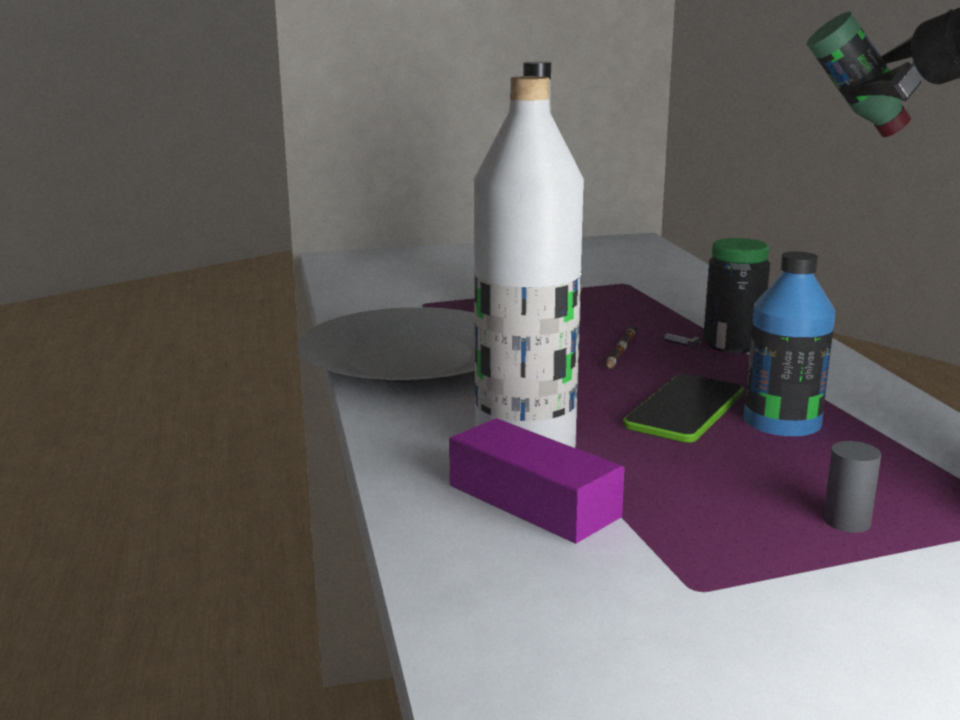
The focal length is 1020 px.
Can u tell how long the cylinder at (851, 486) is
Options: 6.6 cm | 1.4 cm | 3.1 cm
6.6 cm
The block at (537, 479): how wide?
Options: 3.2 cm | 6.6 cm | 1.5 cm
6.6 cm
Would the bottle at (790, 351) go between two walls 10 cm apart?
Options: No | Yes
Yes
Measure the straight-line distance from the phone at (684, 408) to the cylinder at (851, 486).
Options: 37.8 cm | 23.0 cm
23.0 cm
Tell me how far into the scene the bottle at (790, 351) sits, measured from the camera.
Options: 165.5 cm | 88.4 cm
88.4 cm
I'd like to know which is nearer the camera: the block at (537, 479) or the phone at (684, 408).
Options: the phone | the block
the block
